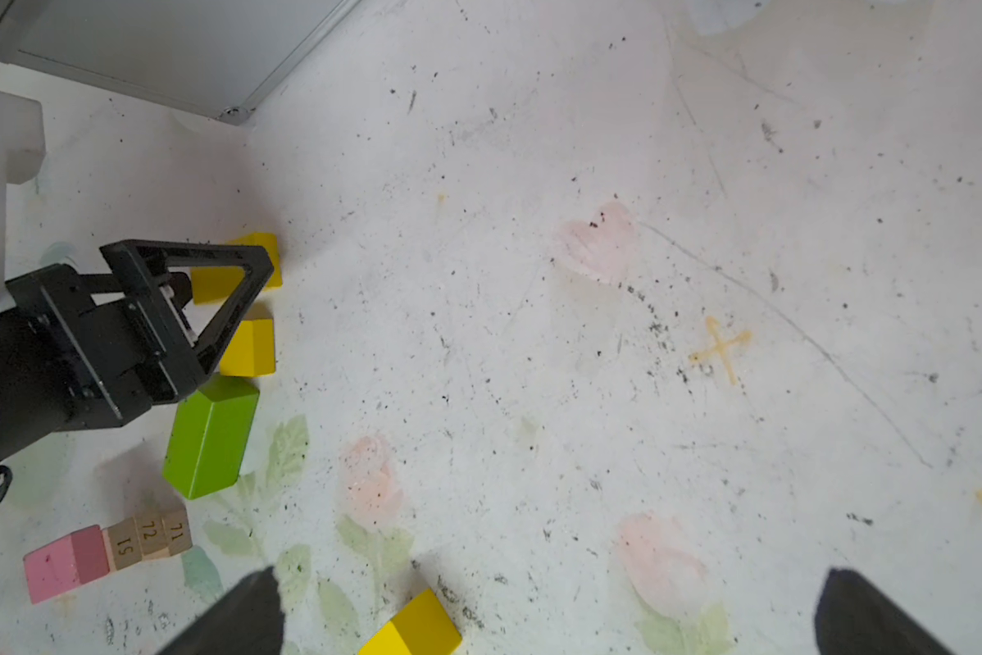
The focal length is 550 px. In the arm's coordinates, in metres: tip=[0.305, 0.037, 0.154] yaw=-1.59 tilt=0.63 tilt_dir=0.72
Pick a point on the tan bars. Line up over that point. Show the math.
Tan bars: at (150, 534)
Where the gripper would land: (703, 415)
Gap right in the picture ≈ -0.336 m
Gap up in the picture ≈ -0.094 m
Picture right, in the arm's axes = (cos(yaw), sin(yaw)) = (cos(-1.59), sin(-1.59)) = (-0.019, -1.000)
Picture up, in the arm's axes = (-sin(yaw), cos(yaw)) = (1.000, -0.019)
Move = gap right * picture right + gap up * picture up = -0.336 * (-0.019, -1.000) + (-0.094) * (1.000, -0.019) = (-0.088, 0.338) m
Target = tip + move = (0.305, 0.037) + (-0.088, 0.338) = (0.217, 0.375) m
Length of the move = sqrt((-0.088)^2 + 0.338^2) = 0.349 m
Lined up to begin with (within 0.02 m)? 0.349 >= 0.02, so no
